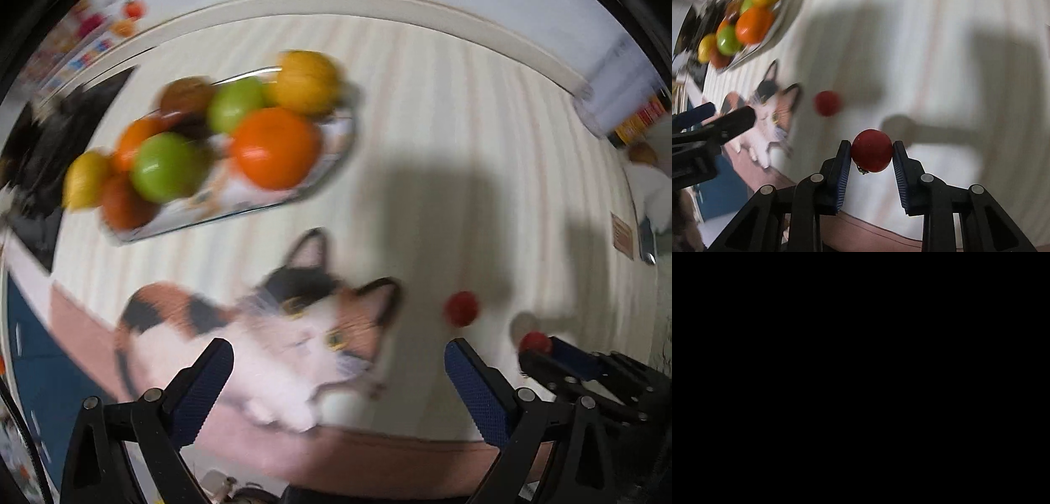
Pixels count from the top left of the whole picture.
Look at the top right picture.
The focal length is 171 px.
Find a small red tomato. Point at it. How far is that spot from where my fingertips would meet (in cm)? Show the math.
Where the fingertips would meet: pixel (872, 149), depth ≈ 12.9 cm
Small red tomato: pixel (871, 154), depth ≈ 11.2 cm
Forward = object depth − fingertip depth = 11.2 − 12.9 = -1.7 cm
Right of the fingertips ≈ -0.1 cm
Down from the fingertips ≈ -0.2 cm
Distance = √(forward² + right² + down²) = √((-1.7)² + (-0.1)² + (-0.2)²) = 1.7 cm
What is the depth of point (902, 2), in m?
0.161
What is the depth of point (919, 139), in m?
0.144
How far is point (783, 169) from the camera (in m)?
0.193
